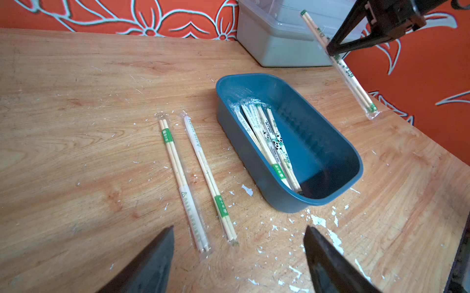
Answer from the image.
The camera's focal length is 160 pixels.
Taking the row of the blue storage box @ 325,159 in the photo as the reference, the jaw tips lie below it.
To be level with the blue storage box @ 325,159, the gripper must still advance 18.8 cm.
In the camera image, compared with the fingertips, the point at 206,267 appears lower.
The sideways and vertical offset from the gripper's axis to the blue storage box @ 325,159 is 16.0 cm to the right and 7.0 cm down.
